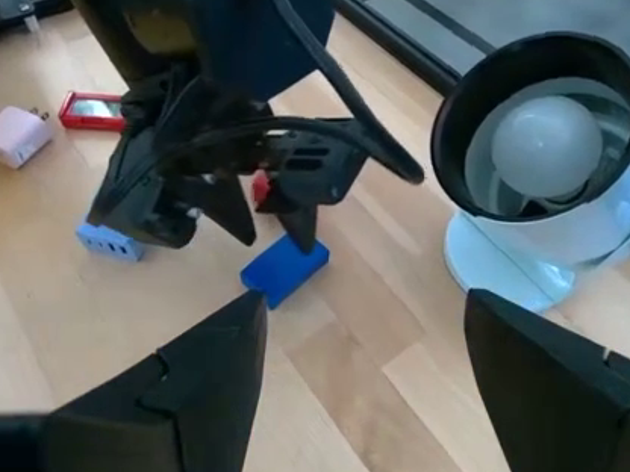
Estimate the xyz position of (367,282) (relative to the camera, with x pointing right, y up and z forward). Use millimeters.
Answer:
(41, -35, 379)

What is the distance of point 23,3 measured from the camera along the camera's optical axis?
526 mm

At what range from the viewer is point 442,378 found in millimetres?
338

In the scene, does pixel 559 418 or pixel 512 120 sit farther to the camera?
pixel 512 120

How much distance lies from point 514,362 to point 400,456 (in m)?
0.255

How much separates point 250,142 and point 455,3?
2.216 m

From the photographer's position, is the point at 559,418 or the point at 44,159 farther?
the point at 44,159

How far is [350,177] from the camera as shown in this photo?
0.255 meters

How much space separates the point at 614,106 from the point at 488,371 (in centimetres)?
23.0

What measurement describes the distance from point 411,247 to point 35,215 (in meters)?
0.307

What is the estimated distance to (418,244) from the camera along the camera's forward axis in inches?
15.75

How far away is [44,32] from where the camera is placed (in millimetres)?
539

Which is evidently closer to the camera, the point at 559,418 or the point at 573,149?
the point at 559,418

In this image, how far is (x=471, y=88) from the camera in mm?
290

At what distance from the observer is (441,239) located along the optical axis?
1.324 feet

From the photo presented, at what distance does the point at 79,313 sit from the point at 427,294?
256 mm

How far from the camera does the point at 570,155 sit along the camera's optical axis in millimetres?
260

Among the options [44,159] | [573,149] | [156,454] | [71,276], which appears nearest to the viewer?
[156,454]

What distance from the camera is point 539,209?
292 mm

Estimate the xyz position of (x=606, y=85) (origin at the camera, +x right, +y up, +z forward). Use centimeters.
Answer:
(15.7, 8.1, 25.7)

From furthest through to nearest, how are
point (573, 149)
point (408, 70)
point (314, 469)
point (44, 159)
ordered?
point (408, 70), point (44, 159), point (314, 469), point (573, 149)

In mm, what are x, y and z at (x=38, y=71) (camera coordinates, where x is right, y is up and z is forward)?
(-283, 168, 504)

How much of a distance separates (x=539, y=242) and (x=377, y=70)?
32.0cm
